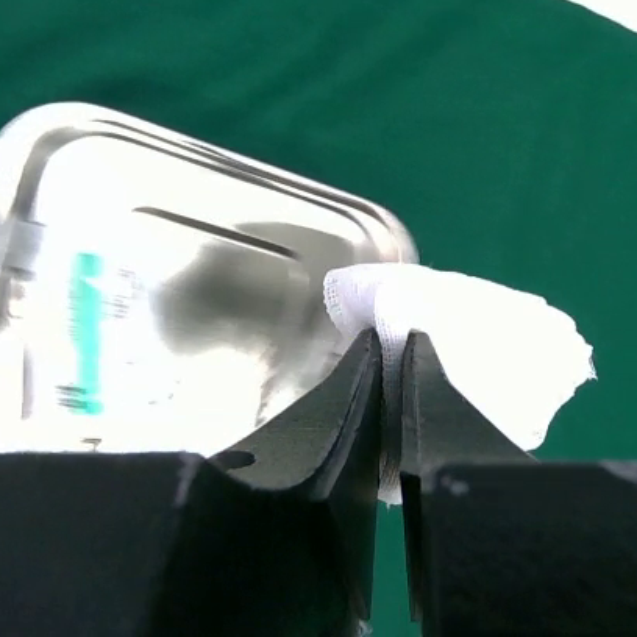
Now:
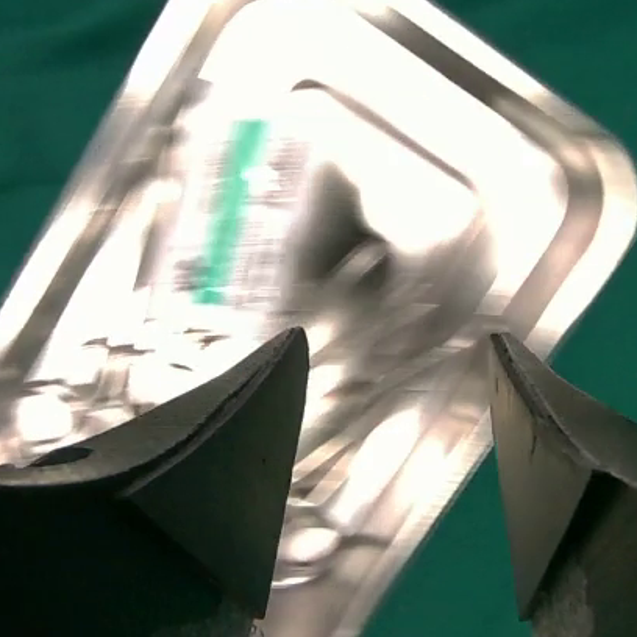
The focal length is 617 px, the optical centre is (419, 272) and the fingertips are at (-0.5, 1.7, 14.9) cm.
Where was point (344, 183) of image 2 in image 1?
[190, 280]
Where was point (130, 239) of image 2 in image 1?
[8, 377]
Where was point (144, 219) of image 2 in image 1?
[17, 357]
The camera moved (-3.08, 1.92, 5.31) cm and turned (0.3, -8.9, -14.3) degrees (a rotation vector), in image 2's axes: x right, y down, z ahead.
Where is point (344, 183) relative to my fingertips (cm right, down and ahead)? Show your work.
Same point in image 1: (190, 280)
Lens distortion: small
Corrected for the turn = (190, 280) rotated by (-0.3, 8.9, 14.3) degrees = (297, 240)
Disparity in y = 240 - 183 = 57 px
Pixels from centre = 240 - 272 = -32 px
Depth = (focal length × move down - pixels from centre × move ahead) / disparity = (617 × 1.92 - (-32) × 5.31) / 57 = (1184.64 - (-169.92)) / 57 = 1354.56 / 57 = 23.8 cm
Right of the camera = (x - centre x) × depth / focal length = (344 - 419) × 23.8 / 617 = -2.9 cm
Down from the camera = (y - centre y) × depth / focal length = (183 - 272) × 23.8 / 617 = -3.4 cm
Offset = (right, down, depth) - fingertips = (-2.9, -3.4, 23.8) - (-0.5, 1.7, 14.9) = (-2.4, -5.1, 8.9) cm
Between the fingers? no
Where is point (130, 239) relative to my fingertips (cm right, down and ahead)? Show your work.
Same point in image 1: (8, 377)
Lens distortion: small
Corrected for the turn = (8, 377) rotated by (-0.3, 8.9, 14.3) degrees = (121, 287)
Disparity in y = 287 - 239 = 48 px
Pixels from centre = 287 - 272 = 15 px
Depth = (focal length × move down - pixels from centre × move ahead) / disparity = (617 × 1.92 - 15 × 5.31) / 48 = (1184.64 - 79.65) / 48 = 1104.99 / 48 = 23.0 cm
Right of the camera = (x - centre x) × depth / focal length = (130 - 419) × 23.0 / 617 = -10.8 cm
Down from the camera = (y - centre y) × depth / focal length = (239 - 272) × 23.0 / 617 = -1.2 cm
Offset = (right, down, depth) - fingertips = (-10.8, -1.2, 23.0) - (-0.5, 1.7, 14.9) = (-10.3, -2.9, 8.1) cm
Between the fingers? no
